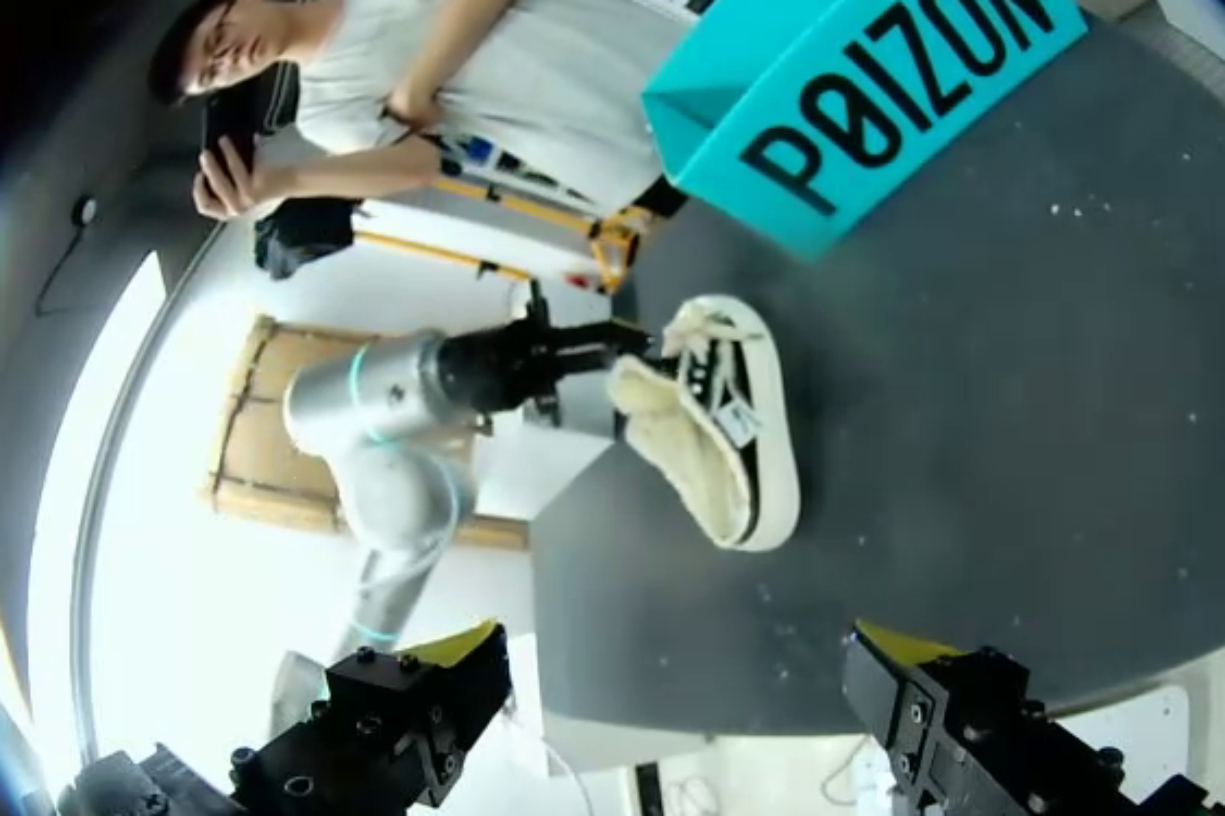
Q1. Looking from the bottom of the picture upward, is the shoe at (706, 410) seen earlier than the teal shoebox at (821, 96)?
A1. yes

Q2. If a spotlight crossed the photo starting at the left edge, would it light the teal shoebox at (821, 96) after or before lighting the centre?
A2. after

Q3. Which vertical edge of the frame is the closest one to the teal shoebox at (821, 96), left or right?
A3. right

